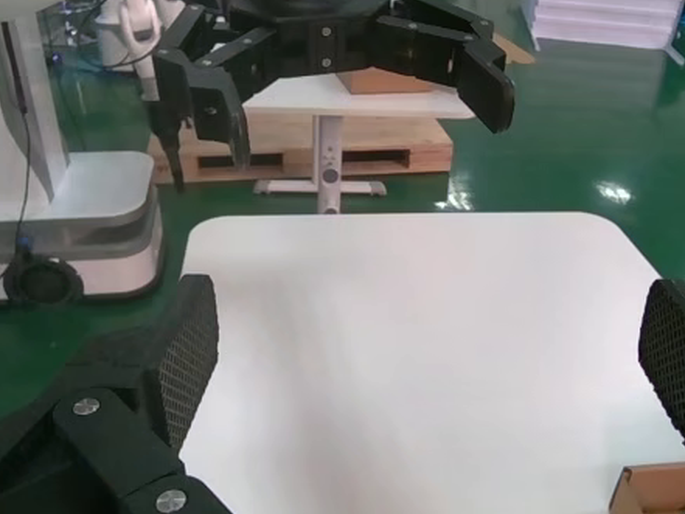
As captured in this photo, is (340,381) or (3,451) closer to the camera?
(3,451)

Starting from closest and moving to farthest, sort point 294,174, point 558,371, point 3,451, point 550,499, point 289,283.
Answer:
point 3,451 < point 550,499 < point 558,371 < point 289,283 < point 294,174

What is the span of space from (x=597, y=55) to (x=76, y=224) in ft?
10.701

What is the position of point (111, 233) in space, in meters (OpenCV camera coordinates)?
(-0.611, -0.062, 1.849)

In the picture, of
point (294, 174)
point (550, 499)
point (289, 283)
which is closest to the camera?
point (550, 499)

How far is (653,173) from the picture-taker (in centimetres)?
262.6

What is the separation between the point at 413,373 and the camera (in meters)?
0.672

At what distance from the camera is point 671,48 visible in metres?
3.955

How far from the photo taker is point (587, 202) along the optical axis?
8.046ft

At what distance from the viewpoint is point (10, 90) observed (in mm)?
1452

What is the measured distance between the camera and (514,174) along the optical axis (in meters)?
2.676

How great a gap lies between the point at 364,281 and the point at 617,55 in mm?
3712

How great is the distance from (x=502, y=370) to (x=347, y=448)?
0.177m

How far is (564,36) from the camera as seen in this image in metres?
4.242

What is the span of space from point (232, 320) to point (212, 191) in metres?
1.825

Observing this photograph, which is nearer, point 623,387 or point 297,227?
point 623,387

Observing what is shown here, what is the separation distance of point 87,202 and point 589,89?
262.2 centimetres

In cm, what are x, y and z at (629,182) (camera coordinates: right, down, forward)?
(112.5, -29.2, 257.1)

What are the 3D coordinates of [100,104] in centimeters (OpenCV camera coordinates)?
(-114.5, -72.4, 330.8)

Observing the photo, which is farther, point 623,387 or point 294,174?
point 294,174

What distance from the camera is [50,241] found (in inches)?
71.04

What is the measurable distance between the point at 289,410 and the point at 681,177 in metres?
2.430

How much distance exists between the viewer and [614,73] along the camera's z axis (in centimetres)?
363.4
